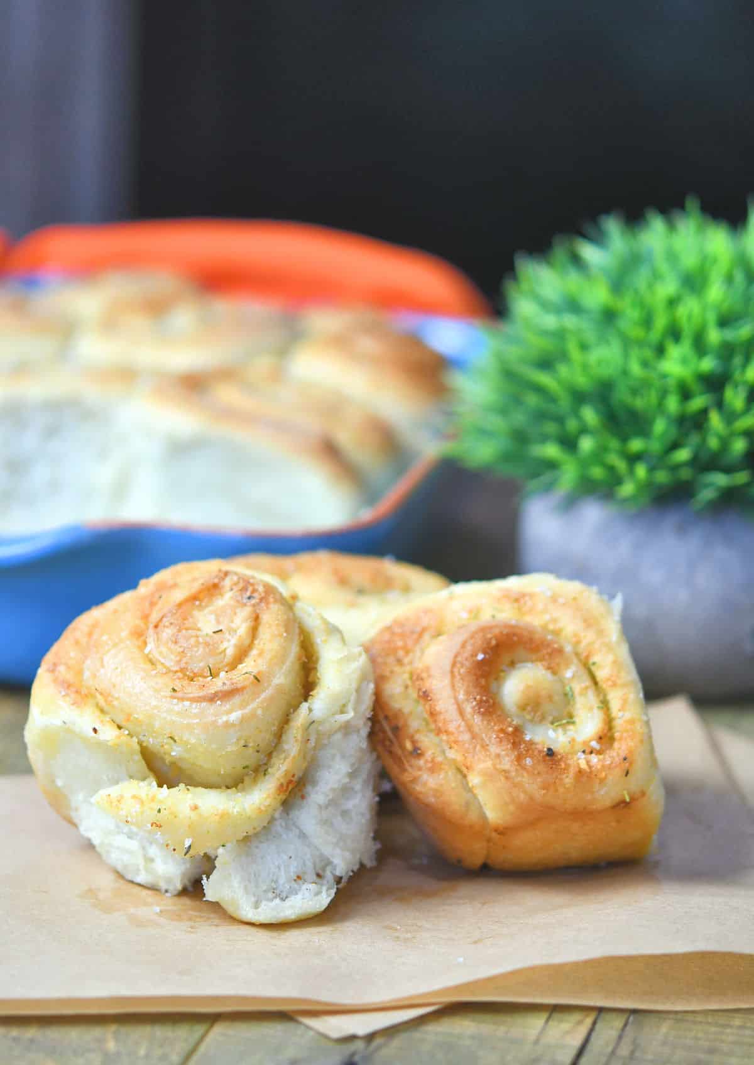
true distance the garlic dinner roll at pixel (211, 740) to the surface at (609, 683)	9cm
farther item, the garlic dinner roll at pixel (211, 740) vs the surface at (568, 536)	the surface at (568, 536)
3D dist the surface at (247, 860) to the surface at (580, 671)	8cm
